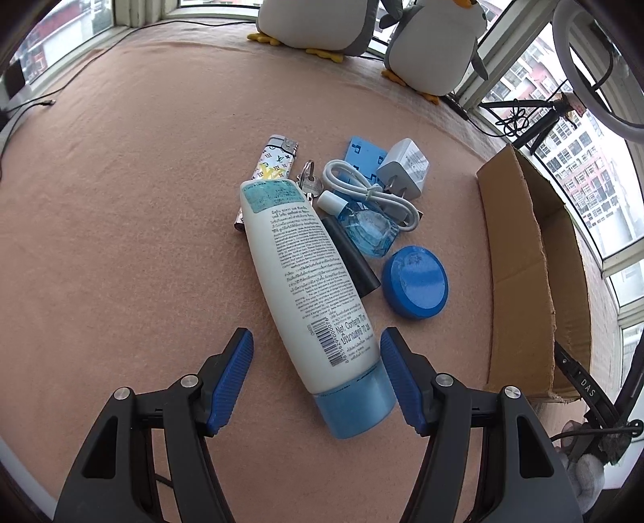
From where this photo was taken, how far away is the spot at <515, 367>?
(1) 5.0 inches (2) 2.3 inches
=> 1
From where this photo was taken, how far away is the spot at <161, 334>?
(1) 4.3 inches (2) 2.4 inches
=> 1
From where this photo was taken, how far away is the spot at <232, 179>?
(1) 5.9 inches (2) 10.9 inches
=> 1
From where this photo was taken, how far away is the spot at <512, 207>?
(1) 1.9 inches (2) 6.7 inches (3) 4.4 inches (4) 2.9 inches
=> 2
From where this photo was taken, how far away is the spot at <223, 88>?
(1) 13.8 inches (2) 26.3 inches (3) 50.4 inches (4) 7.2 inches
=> 4
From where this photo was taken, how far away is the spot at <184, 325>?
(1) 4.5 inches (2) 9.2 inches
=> 1
